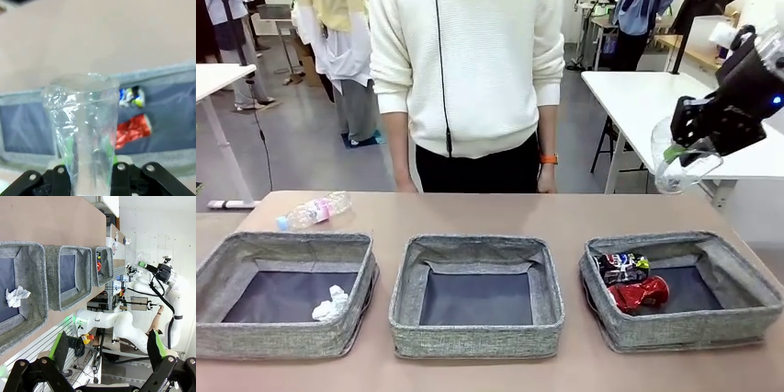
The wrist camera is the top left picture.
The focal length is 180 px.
Is point (195, 0) in excess of 91 cm from the lens? no
Is the camera more than 34 cm away from point (78, 39)? yes
How do point (167, 57) and point (42, 69) compare, which is closer to the camera? The closer one is point (167, 57).
So how far away from us is point (106, 13) in this picture? No need to be exact. Approximately 43 cm.
Along the viewing direction, how far away is point (34, 113)? No need to be exact. 50 cm or so.
How far is point (155, 51) from where the picture was taken? No need to be exact. It's roughly 41 cm from the lens.
